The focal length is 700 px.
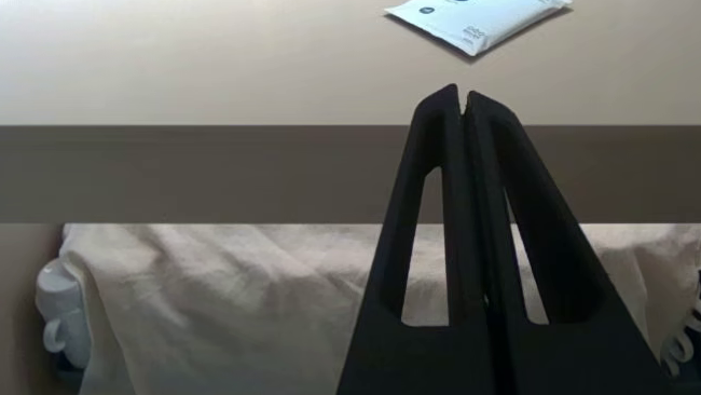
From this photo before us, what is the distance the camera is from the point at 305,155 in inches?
18.71

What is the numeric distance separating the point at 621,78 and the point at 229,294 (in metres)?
0.489

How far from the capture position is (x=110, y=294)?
0.794 m

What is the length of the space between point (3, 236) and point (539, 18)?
23.18 inches

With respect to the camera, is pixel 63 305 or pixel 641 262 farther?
pixel 63 305

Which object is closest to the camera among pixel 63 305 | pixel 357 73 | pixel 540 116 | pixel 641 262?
pixel 540 116

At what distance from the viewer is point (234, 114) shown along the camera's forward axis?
471mm

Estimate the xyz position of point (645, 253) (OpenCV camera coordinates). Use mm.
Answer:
(307, 58, 718)

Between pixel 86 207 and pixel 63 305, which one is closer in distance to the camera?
pixel 86 207

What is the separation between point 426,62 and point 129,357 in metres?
0.518

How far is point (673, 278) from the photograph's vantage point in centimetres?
73.1

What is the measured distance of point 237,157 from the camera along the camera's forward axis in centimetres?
47.9

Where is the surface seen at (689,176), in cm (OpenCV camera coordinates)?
(23.2, -1.4, 46.6)

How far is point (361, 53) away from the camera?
0.517 meters

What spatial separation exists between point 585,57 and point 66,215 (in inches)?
15.67

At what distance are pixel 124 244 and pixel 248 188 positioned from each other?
0.365 m

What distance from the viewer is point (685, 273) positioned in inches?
28.87

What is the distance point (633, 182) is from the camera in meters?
0.472

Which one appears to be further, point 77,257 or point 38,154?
point 77,257

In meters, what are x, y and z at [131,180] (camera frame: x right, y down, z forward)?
(-0.152, -0.013, 0.504)

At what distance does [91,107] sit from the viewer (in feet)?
1.598

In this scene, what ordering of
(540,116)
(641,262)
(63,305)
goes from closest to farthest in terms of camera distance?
(540,116), (641,262), (63,305)

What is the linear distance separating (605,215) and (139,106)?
0.333m
